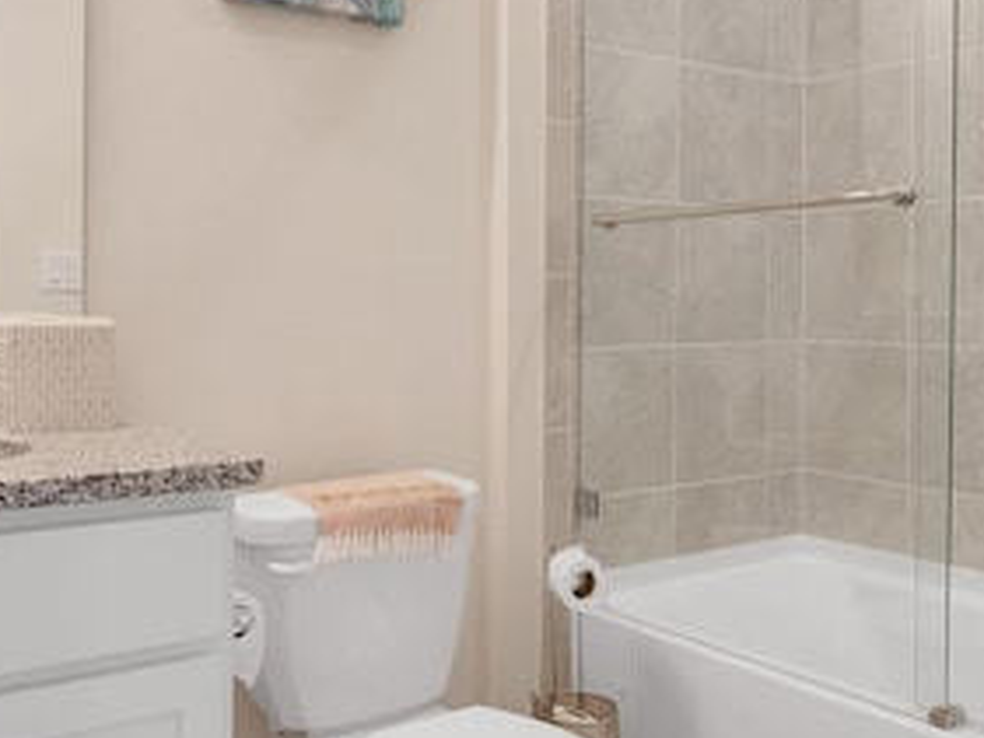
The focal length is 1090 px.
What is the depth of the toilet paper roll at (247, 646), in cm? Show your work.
Opposite edges: (248, 593), (248, 688)
True size: about 14.3 cm
Size in pixels = 688 - 593 = 95 px
Depth = focal length * true size / size in pixels = 1090 * 14.3 / 95 = 164.1 cm
